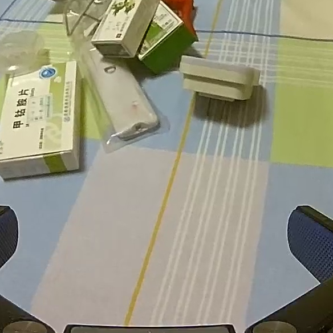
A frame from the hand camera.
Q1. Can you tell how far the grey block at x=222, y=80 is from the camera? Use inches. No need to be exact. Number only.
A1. 13

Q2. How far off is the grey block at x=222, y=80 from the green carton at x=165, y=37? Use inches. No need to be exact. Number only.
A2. 3

